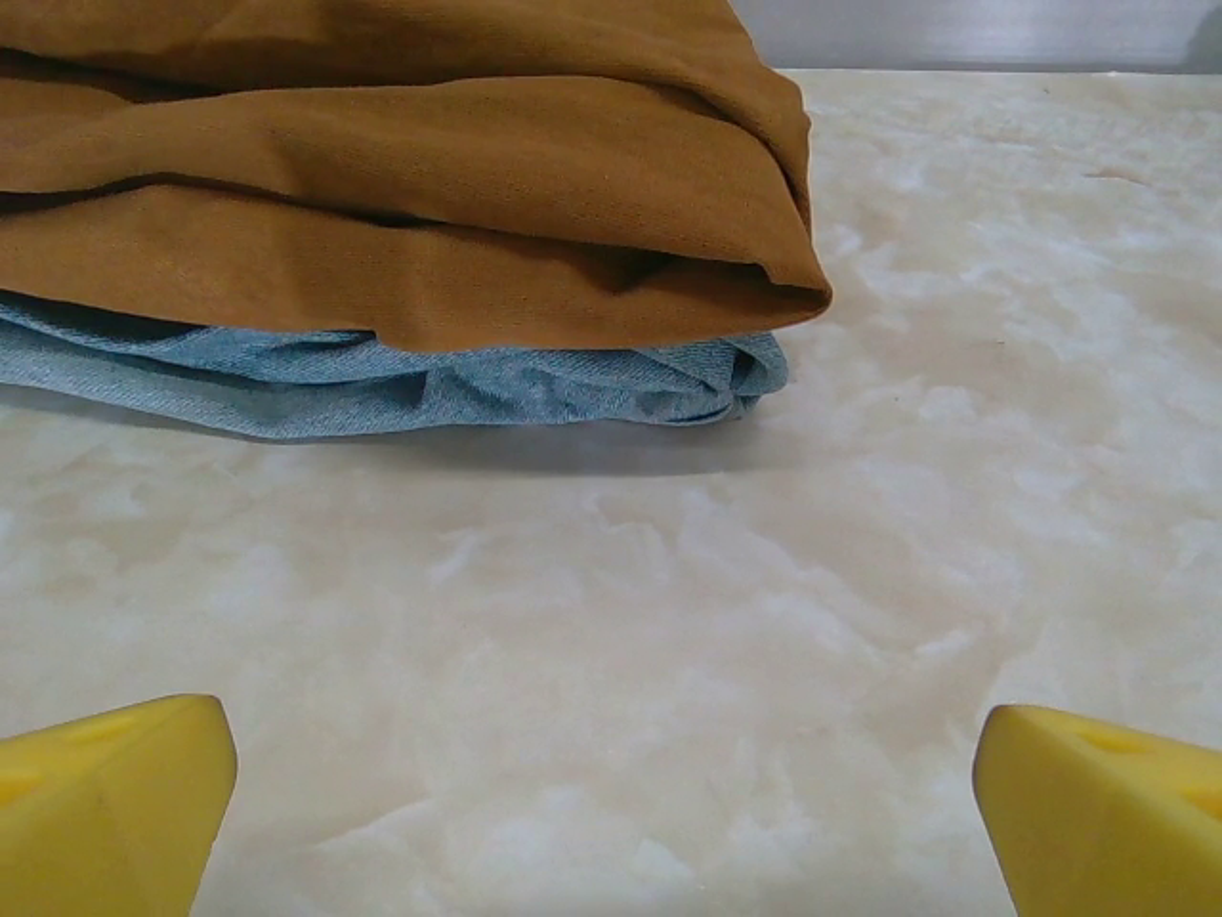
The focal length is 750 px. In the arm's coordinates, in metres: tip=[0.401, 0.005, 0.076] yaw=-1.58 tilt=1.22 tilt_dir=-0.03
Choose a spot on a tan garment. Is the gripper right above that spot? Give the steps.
Tan garment: at (430, 172)
Spot straight below the gripper: (584, 881)
Gap right in the image ≈ -0.037 m
Gap up in the image ≈ 0.107 m
Image right, in the arm's axes = (cos(yaw), sin(yaw)) = (cos(-1.58), sin(-1.58)) = (-0.009, -1.000)
Image up, in the arm's axes = (-sin(yaw), cos(yaw)) = (1.000, -0.009)
Move = gap right × image right + gap up × image up = -0.037 × (-0.009, -1.000) + 0.107 × (1.000, -0.009) = (0.107, 0.036) m
Goal = tip + move = (0.401, 0.005) + (0.107, 0.036) = (0.508, 0.041) m
Length of the move = √(0.107² + 0.036²) = 0.113 m
Lined up (within 0.02 m)? 0.113 ≥ 0.02, so no
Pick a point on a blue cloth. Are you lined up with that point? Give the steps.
Blue cloth: at (252, 383)
Spot straight below the gripper: (584, 881)
Gap right in the image ≈ -0.096 m
Gap up in the image ≈ 0.120 m
Image right, in the arm's axes = (cos(yaw), sin(yaw)) = (cos(-1.58), sin(-1.58)) = (-0.009, -1.000)
Image up, in the arm's axes = (-sin(yaw), cos(yaw)) = (1.000, -0.009)
Move = gap right × image right + gap up × image up = -0.096 × (-0.009, -1.000) + 0.120 × (1.000, -0.009) = (0.121, 0.095) m
Goal = tip + move = (0.401, 0.005) + (0.121, 0.095) = (0.522, 0.100) m
Length of the move = √(0.121² + 0.095²) = 0.154 m
Lined up (within 0.02 m)? 0.154 ≥ 0.02, so no
